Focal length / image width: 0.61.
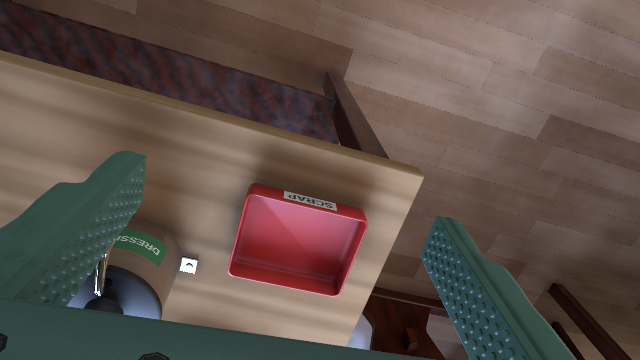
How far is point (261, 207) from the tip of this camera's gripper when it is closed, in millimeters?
376

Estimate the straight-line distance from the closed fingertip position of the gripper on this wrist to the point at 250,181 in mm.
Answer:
366

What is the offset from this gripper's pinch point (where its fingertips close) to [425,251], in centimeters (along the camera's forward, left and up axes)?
(0.8, -5.3, -1.8)

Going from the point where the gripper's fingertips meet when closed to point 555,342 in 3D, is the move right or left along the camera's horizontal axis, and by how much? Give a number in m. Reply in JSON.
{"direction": "right", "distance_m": 0.070}

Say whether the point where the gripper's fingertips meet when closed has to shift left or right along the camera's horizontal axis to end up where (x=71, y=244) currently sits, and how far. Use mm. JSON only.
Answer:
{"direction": "left", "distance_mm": 49}

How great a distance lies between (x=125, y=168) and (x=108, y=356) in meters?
0.09

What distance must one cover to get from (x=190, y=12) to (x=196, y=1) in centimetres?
3.6

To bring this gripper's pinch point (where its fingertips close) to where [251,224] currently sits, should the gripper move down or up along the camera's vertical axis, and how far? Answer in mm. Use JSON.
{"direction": "down", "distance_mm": 49}

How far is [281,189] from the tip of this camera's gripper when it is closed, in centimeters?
35.9

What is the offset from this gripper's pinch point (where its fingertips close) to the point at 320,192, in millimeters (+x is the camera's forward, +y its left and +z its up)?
(369, -10, -5)

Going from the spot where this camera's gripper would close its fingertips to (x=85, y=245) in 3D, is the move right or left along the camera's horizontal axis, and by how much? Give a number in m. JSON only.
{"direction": "left", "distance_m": 0.049}

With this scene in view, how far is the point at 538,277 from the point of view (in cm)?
164.8

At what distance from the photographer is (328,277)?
57.7 centimetres

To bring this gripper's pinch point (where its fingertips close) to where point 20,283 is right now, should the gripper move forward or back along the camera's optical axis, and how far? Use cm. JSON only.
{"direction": "back", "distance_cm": 7.6}

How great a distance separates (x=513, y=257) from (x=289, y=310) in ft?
4.26

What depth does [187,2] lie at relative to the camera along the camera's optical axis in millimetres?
1134

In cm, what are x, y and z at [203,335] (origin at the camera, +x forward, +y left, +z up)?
(6.0, 1.8, -2.4)

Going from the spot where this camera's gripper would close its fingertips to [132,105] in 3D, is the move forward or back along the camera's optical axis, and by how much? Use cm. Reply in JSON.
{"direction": "forward", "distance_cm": 30.7}

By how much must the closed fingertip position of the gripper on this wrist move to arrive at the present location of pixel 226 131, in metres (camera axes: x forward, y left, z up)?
(0.327, 0.104, 0.070)

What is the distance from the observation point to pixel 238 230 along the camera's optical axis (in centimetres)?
49.8
